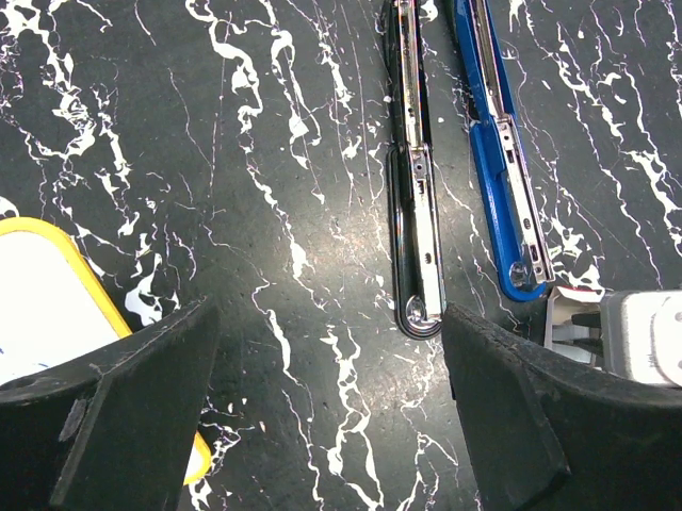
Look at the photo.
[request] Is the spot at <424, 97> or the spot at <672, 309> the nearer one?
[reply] spot at <672, 309>
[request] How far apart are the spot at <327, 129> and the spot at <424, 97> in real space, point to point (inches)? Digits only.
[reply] 3
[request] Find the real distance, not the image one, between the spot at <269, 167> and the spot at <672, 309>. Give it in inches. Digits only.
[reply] 11
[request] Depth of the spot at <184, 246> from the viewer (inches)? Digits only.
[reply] 13
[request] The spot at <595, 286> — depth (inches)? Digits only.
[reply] 14
